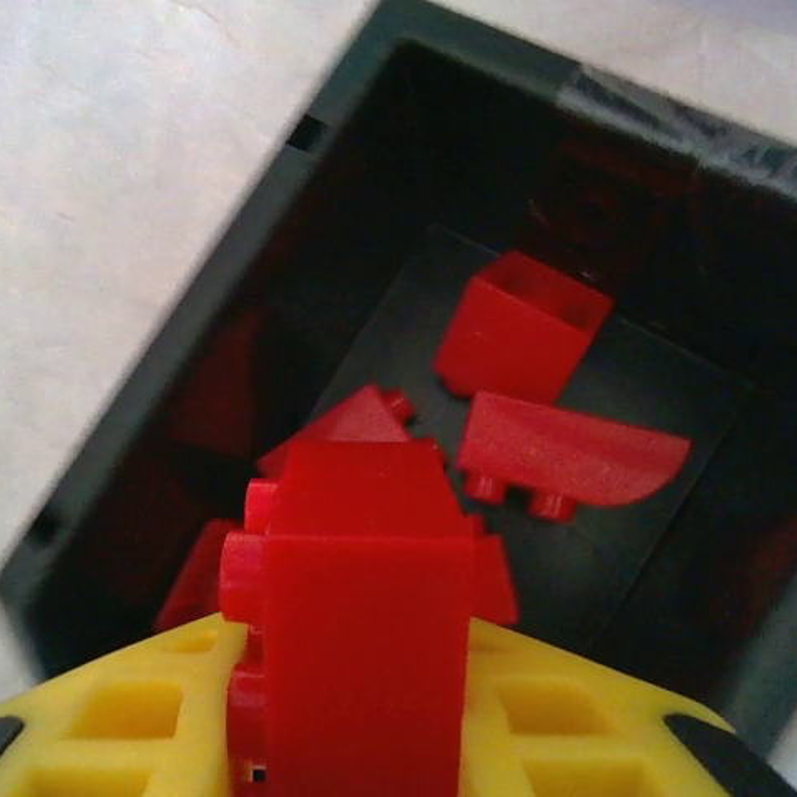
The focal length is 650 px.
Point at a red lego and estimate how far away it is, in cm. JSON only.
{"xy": [527, 322], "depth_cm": 15.7}
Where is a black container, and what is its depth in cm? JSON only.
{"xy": [349, 208], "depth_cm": 15.0}
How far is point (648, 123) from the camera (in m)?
0.112
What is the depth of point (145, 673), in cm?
7.2
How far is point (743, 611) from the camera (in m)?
0.110
